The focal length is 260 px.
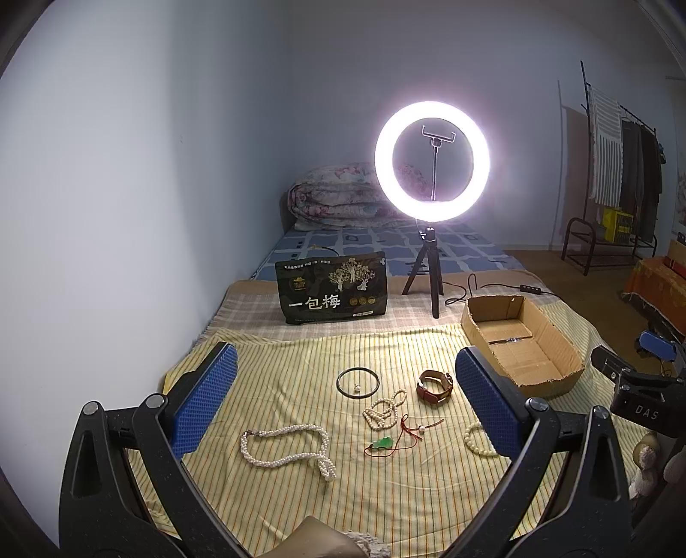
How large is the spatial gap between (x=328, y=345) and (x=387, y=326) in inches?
5.50

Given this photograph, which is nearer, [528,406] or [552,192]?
[528,406]

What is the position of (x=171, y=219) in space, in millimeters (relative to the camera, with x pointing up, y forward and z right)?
(104, 447, -349)

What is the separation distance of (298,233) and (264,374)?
0.97 m

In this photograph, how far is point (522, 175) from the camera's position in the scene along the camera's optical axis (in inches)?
65.39

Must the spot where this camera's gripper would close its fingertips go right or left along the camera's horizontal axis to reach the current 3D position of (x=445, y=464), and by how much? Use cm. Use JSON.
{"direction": "right", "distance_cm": 13.5}

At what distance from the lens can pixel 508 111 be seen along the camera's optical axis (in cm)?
145.2

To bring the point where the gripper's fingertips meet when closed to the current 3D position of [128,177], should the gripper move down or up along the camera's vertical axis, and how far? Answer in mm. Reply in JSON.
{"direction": "up", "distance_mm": 189}

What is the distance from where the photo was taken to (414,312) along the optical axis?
60.7 cm

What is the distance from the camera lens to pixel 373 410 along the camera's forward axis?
0.36m

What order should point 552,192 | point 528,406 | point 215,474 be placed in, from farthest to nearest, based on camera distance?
point 552,192 → point 215,474 → point 528,406

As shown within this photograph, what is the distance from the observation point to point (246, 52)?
26.82 inches

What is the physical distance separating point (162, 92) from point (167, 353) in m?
0.52

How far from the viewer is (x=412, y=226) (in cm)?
135.5

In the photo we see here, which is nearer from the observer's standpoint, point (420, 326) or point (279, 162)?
point (420, 326)

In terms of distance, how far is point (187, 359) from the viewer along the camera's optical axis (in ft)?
1.44

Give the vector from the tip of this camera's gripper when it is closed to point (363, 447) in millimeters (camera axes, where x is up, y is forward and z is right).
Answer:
(-206, 172, 27)

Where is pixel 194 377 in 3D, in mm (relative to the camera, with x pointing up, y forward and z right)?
(-38, 77, -53)

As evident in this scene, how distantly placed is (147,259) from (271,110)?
1.01m

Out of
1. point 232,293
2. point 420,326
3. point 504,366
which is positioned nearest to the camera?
point 504,366

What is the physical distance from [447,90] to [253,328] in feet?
6.17

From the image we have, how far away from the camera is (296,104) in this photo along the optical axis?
1.49m

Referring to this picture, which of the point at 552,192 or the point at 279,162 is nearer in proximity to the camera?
the point at 279,162

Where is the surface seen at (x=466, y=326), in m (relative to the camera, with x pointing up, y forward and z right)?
(-0.115, 0.497, 0.254)

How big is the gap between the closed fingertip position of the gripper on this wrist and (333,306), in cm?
45.3

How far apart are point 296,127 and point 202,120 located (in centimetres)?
119.0

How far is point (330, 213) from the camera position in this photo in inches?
51.52
